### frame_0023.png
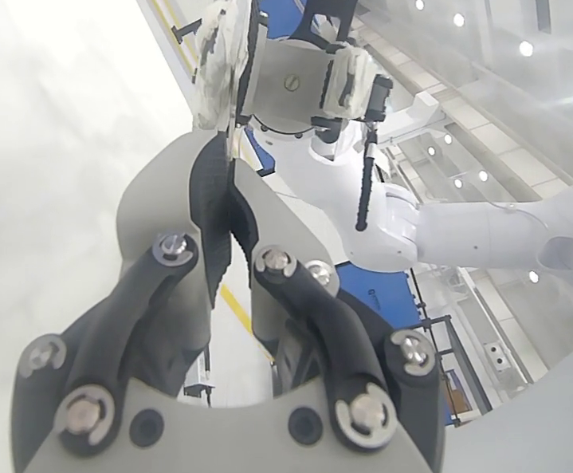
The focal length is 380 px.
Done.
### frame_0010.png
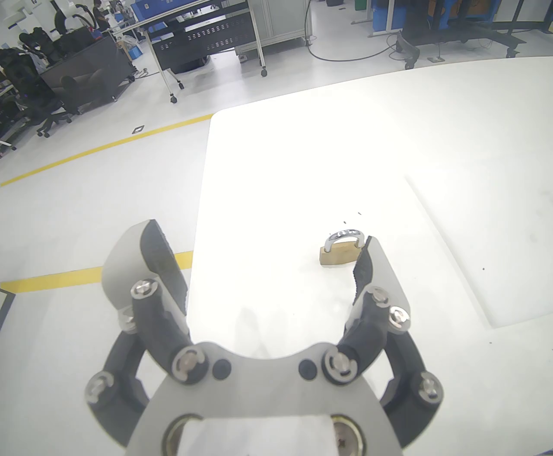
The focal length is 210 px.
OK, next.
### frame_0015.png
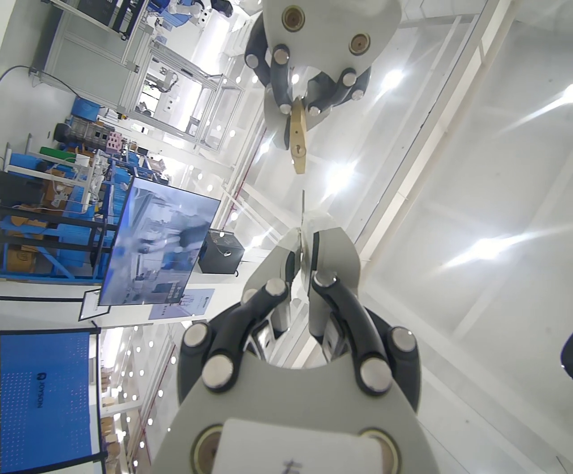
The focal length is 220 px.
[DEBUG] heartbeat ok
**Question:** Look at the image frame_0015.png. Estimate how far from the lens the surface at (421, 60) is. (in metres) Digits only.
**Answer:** 3.017

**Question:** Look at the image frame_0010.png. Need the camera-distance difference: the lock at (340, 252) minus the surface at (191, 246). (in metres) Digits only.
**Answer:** -0.908

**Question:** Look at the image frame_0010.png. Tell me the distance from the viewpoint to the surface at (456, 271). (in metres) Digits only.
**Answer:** 0.203

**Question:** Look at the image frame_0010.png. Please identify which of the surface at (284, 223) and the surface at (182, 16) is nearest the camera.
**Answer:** surface at (284, 223)

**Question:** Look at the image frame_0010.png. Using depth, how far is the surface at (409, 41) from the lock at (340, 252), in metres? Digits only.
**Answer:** 2.558

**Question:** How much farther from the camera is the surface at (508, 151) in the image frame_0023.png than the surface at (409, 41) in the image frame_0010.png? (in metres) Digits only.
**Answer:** 4.220

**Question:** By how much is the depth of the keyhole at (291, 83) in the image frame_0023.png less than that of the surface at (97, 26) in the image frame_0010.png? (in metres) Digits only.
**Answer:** 2.478

